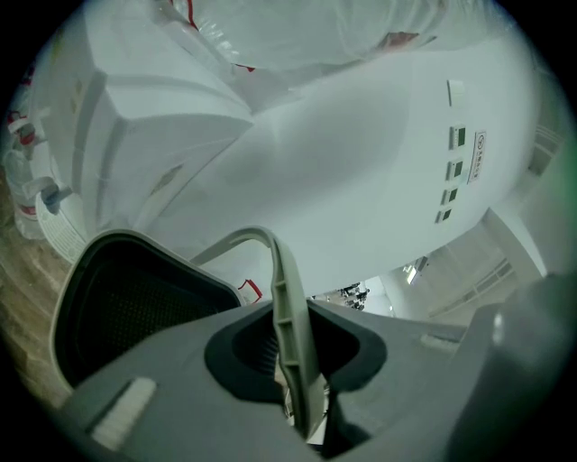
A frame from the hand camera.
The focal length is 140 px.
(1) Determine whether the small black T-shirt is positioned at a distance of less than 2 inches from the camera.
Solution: Small black T-shirt not found
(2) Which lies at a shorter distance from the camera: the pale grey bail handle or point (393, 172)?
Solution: pale grey bail handle
